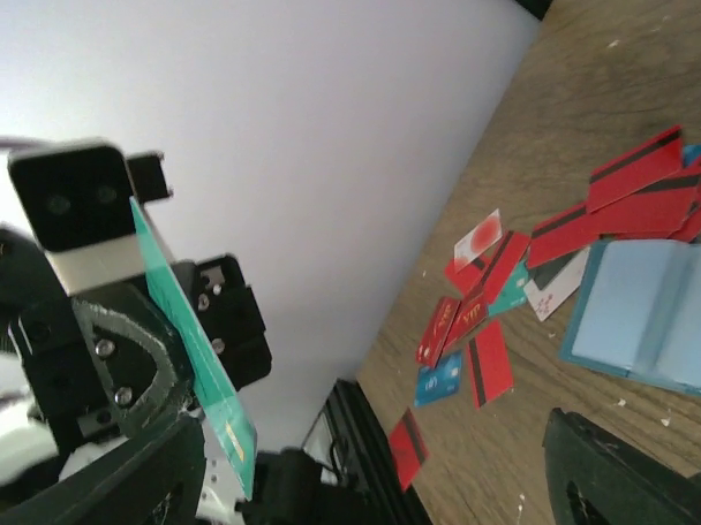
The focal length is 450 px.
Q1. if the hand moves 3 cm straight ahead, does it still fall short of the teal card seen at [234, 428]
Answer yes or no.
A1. no

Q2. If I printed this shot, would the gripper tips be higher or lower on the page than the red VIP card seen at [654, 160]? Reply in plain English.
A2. The gripper tips are lower in the shot.

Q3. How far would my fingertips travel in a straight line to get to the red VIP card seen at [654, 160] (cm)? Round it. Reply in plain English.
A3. Right now, the red VIP card seen at [654, 160] is 39 cm from the gripper tips.

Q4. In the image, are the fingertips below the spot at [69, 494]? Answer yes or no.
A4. No.

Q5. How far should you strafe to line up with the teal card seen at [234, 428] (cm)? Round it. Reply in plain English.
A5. The lateral shift required before the jaws line up with the teal card seen at [234, 428] is 4 cm to the left.

